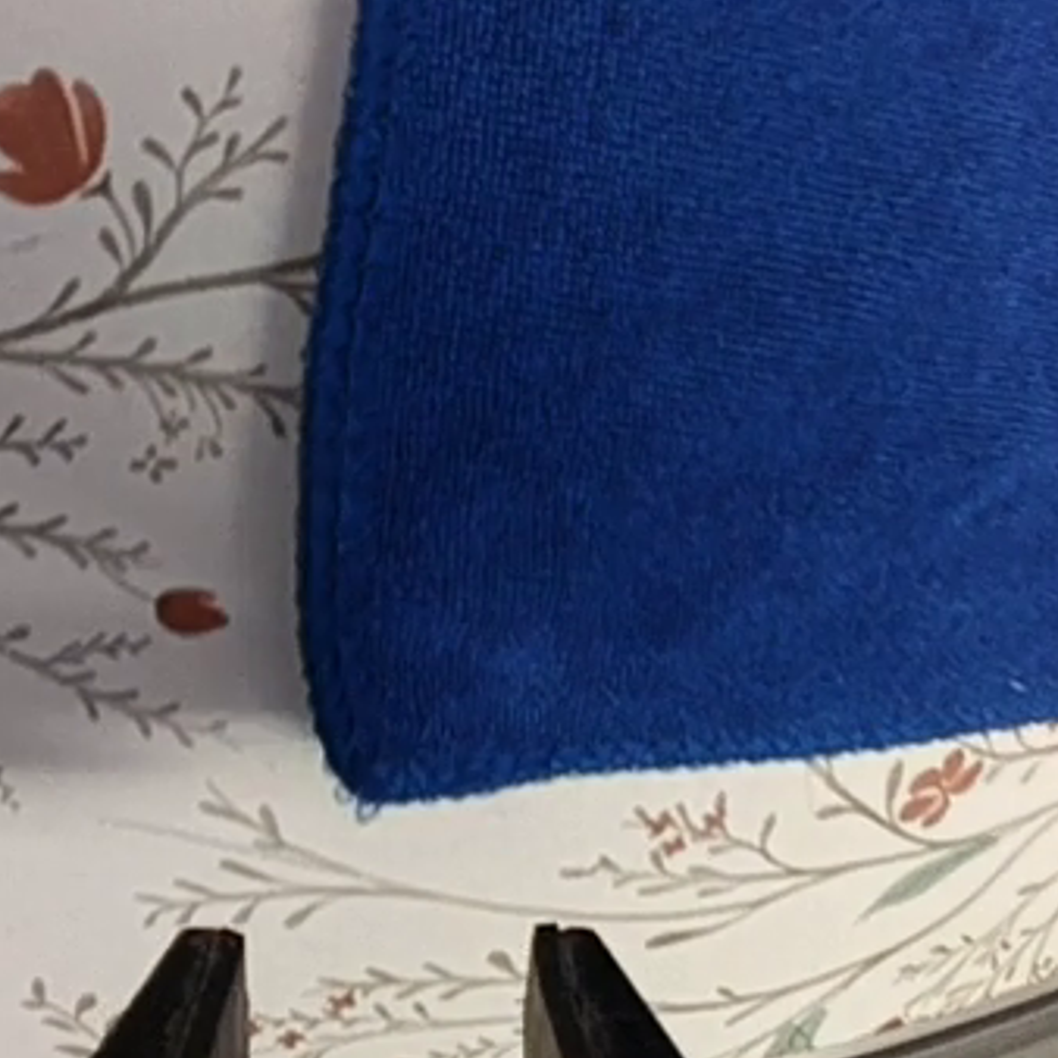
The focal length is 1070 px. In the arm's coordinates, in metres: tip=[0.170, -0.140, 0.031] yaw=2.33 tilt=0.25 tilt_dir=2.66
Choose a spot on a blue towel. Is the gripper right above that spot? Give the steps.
Blue towel: at (856, 330)
Where the gripper would land: (330, 791)
Error right in the image ≈ 0.061 m
Error up in the image ≈ 0.053 m
Image right, in the arm's axes = (cos(yaw), sin(yaw)) = (cos(2.33), sin(2.33)) = (-0.688, 0.725)
Image up, in the arm's axes = (-sin(yaw), cos(yaw)) = (-0.725, -0.688)
Move = error right × image right + error up × image up = 0.061 × (-0.688, 0.725) + 0.053 × (-0.725, -0.688) = (-0.080, 0.008) m
Goal = tip + move = (0.170, -0.140) + (-0.080, 0.008) = (0.090, -0.132) m
Length of the move = √((-0.080)² + 0.008²) = 0.080 m
Lined up (within 0.02 m)? 0.080 ≥ 0.02, so no
